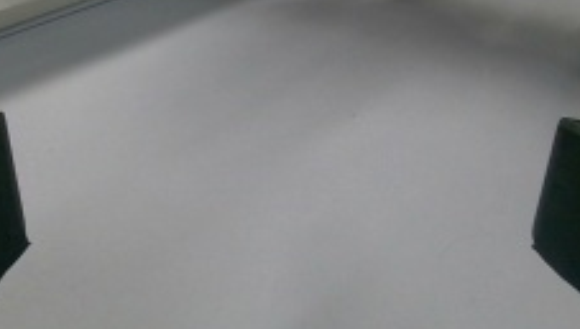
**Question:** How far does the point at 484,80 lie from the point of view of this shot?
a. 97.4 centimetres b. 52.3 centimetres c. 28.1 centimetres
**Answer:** c

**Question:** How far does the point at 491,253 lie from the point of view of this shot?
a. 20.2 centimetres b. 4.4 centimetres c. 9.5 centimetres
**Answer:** a

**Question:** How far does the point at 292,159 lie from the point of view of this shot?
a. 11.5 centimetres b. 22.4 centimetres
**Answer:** b

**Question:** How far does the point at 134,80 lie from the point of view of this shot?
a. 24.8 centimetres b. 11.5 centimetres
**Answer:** a

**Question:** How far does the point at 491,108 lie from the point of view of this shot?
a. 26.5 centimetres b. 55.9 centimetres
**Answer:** a

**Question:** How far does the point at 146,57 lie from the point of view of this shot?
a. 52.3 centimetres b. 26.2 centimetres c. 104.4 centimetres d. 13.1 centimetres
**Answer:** b

